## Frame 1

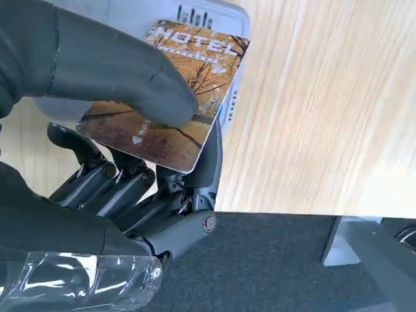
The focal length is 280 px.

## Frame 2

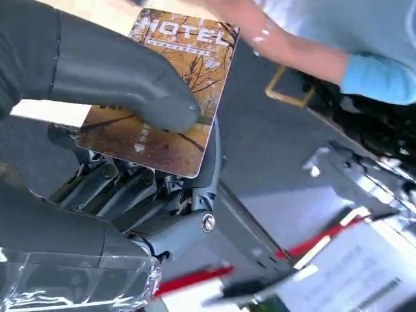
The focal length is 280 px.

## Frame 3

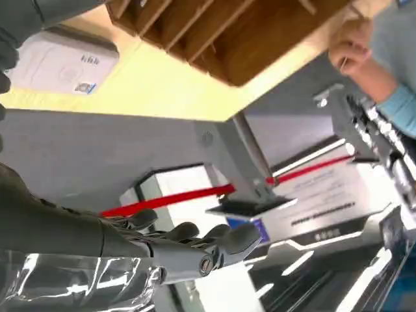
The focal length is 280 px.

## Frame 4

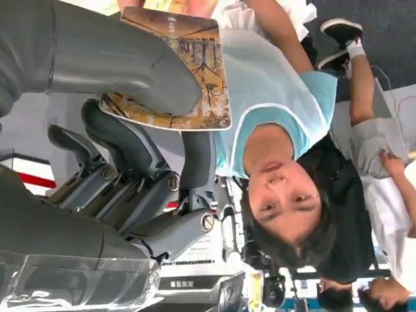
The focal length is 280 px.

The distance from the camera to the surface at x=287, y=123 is seventy-two centimetres.
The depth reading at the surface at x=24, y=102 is one hundred ninety centimetres.
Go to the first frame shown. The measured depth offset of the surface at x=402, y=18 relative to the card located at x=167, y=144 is thirteen centimetres.
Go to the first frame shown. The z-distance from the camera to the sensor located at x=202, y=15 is seventeen centimetres.
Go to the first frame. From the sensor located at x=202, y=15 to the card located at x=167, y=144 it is ten centimetres.
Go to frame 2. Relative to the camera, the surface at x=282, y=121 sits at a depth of two hundred forty centimetres.
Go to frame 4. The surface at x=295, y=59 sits seventy-seven centimetres from the camera.
